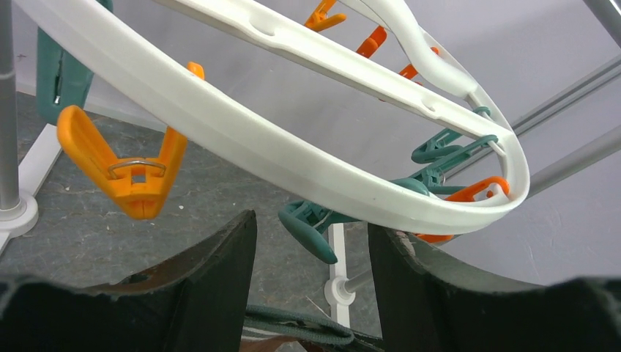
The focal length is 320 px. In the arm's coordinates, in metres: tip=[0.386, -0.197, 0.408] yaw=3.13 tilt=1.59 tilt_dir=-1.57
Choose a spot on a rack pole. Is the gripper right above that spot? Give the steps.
Rack pole: at (9, 163)
Going straight down, the gripper lands at: (311, 216)
Error right in the image ≈ -0.191 m
Error up in the image ≈ 0.135 m
Image right, in the arm's axes = (cos(yaw), sin(yaw)) = (cos(3.13), sin(3.13)) = (-1.000, 0.012)
Image up, in the arm's axes = (-sin(yaw), cos(yaw)) = (-0.012, -1.000)
Move = error right × image right + error up × image up = -0.191 × (-1.000, 0.012) + 0.135 × (-0.012, -1.000) = (0.189, -0.137) m
Target = tip + move = (0.386, -0.197) + (0.189, -0.137) = (0.575, -0.334) m
Distance to move = √(0.189² + (-0.137)²) = 0.233 m
Lined up (within 0.02 m)? 0.233 ≥ 0.02, so no
